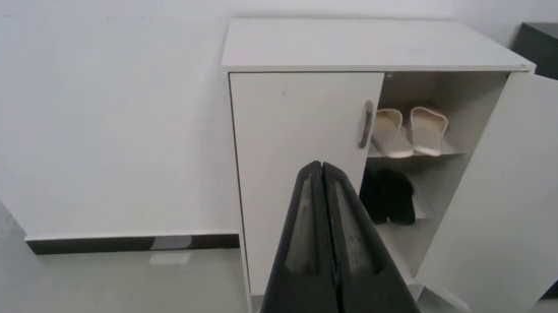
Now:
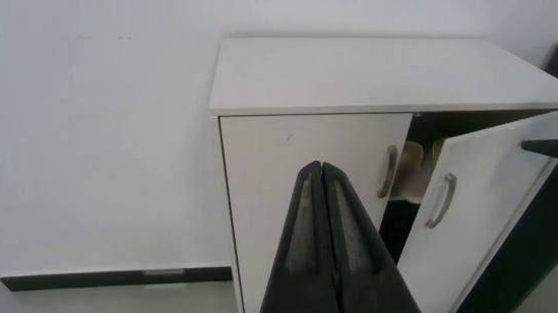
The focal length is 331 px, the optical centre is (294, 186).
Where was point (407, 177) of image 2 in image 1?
[387, 140]
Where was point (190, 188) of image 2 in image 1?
[199, 156]
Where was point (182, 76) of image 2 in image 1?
[195, 53]
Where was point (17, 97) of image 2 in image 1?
[54, 70]
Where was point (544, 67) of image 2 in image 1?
[508, 46]
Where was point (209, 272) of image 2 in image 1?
[217, 239]
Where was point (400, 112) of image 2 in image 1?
[375, 71]
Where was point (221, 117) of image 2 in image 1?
[230, 73]
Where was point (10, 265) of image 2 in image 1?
[36, 229]
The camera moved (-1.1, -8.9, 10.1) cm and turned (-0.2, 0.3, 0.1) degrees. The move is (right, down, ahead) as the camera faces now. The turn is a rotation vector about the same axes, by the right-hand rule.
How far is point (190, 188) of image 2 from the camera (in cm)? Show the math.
Match in image 1: (199, 156)
Lens distortion: small
With the camera's turn undone = (199, 156) rotated by (0.2, -0.3, -0.1) degrees = (197, 155)
Disparity in y = 155 − 188 = -33 px
Pixels from centre = 155 − 186 = -31 px
Depth = (focal length × move down − pixels from centre × move ahead) / disparity = (331 × (-8.9) − (-31) × 10.1) / (-33) = (-2945.9 − (-313.1)) / (-33) = -2632.8 / (-33) = 79.8 cm
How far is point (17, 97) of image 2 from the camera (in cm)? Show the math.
Match in image 1: (54, 70)
Lens distortion: small
With the camera's turn undone = (54, 70) rotated by (0.2, -0.3, -0.1) degrees = (51, 69)
Disparity in x = 51 − 17 = 34 px
Pixels from centre = 51 − 294 = -243 px
Depth = (focal length × move right − pixels from centre × move ahead) / disparity = (331 × (-1.1) − (-243) × 10.1) / 34 = (-364.1 − (-2454.3)) / 34 = 2090.2 / 34 = 61.5 cm
